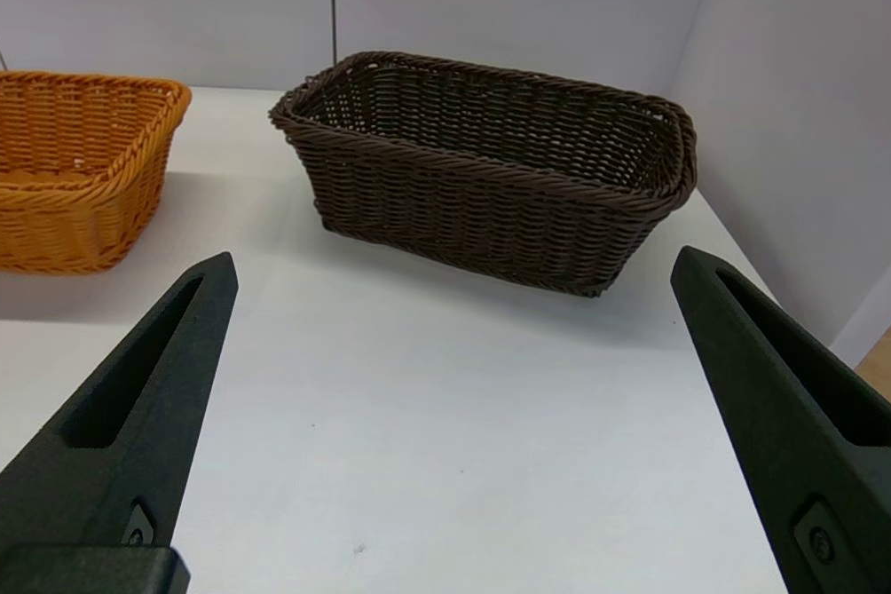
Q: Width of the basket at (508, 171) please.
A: 0.254 meters
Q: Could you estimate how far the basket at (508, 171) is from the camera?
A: 0.344 meters
